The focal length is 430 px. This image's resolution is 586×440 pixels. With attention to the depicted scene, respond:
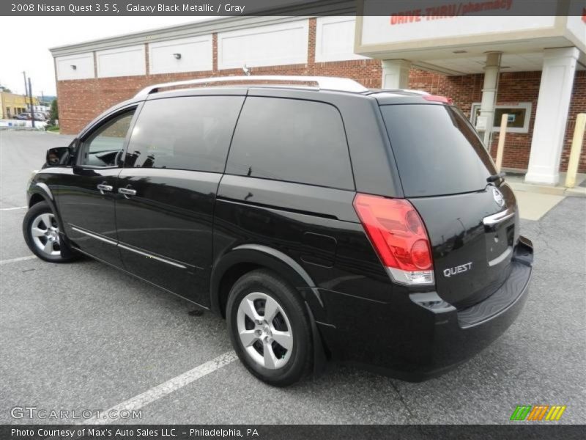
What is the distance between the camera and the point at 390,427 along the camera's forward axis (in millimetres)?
2301

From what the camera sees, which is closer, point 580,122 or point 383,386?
point 383,386

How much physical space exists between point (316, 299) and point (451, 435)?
1.00 metres

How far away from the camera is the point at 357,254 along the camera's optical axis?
2129 millimetres

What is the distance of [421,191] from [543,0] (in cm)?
905

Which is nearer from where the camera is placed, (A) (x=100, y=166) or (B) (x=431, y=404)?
(B) (x=431, y=404)

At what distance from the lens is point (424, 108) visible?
8.34 feet

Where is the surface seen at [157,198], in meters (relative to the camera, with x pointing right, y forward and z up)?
(-1.00, 3.16, 0.16)

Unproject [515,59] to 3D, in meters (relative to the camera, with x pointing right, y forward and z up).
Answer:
(5.95, 11.47, 4.28)

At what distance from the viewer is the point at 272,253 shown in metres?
2.43

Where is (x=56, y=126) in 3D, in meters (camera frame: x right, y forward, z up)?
(-29.43, 53.41, 11.63)

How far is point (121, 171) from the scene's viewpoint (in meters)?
3.51

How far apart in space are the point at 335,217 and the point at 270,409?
45.6 inches

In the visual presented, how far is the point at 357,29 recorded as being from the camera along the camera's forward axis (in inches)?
454

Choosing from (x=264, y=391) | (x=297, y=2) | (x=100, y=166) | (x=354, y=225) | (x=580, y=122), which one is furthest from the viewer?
(x=297, y=2)

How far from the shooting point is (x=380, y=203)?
2.11 metres

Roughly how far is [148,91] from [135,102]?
0.48 ft

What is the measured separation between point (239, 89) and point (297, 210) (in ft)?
3.59

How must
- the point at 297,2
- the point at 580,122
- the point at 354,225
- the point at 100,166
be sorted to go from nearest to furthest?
the point at 354,225 → the point at 100,166 → the point at 580,122 → the point at 297,2

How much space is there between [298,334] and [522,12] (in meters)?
9.61

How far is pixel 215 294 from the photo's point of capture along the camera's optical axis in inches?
114

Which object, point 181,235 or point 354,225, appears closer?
point 354,225

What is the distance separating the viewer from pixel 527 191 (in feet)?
32.9
